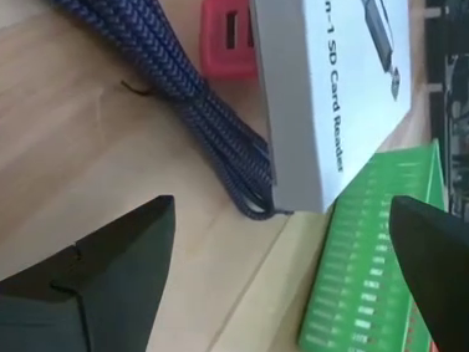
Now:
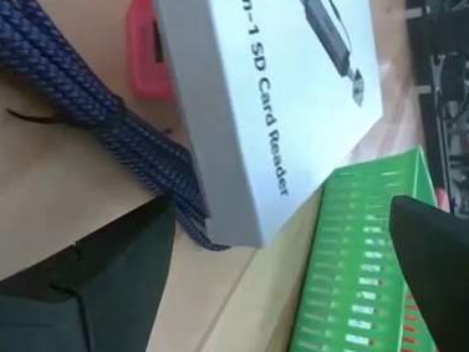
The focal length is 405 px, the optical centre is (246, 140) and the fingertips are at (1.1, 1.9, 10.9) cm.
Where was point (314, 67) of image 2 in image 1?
[367, 63]
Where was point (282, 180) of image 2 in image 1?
[339, 158]
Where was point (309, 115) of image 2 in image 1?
[361, 105]
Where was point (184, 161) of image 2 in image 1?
[248, 137]
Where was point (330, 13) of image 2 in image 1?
[381, 14]
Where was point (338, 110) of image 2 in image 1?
[380, 101]
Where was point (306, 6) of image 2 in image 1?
[366, 9]
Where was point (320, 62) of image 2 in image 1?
[371, 59]
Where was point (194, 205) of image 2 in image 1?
[251, 177]
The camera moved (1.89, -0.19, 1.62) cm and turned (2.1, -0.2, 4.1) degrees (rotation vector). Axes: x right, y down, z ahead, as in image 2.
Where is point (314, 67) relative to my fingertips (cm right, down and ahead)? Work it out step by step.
Match in image 1: (367, 63)
Lens distortion: small
Corrected for the turn = (367, 63) rotated by (-2.1, 0.2, -4.1) degrees = (362, 70)
Parallax in x = 362 - 314 = 48 px
Pixels from centre = 362 - 246 = 116 px
Depth = (focal length · move right - pixels from centre · move ahead) / parallax = (405 · 1.89 - 116 · 1.62) / 48 = (765.45 - 187.92) / 48 = 577.53 / 48 = 12.0 cm
Right of the camera = (x - centre x) · depth / focal length = (314 - 246) · 12.0 / 405 = 2.0 cm
Down from the camera = (y - centre y) · depth / focal length = (67 - 140) · 12.0 / 405 = -2.2 cm
Offset = (right, down, depth) - fingertips = (2.0, -2.2, 12.0) - (1.1, 1.9, 10.9) = (0.9, -4.1, 1.1) cm
Between the fingers? no
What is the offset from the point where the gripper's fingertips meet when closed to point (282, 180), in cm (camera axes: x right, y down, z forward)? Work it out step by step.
Match in image 1: (339, 158)
Lens distortion: small
Corrected for the turn = (339, 158) rotated by (-2.1, 0.2, -4.1) degrees = (342, 166)
Parallax in x = 342 - 282 = 60 px
Pixels from centre = 342 - 246 = 96 px
Depth = (focal length · move right - pixels from centre · move ahead) / parallax = (405 · 1.89 - 96 · 1.62) / 60 = (765.45 - 155.52) / 60 = 609.93 / 60 = 10.2 cm
Right of the camera = (x - centre x) · depth / focal length = (282 - 246) · 10.2 / 405 = 0.9 cm
Down from the camera = (y - centre y) · depth / focal length = (180 - 140) · 10.2 / 405 = 1.0 cm
Offset = (right, down, depth) - fingertips = (0.9, 1.0, 10.2) - (1.1, 1.9, 10.9) = (-0.2, -0.9, -0.7) cm
Between the fingers? maybe
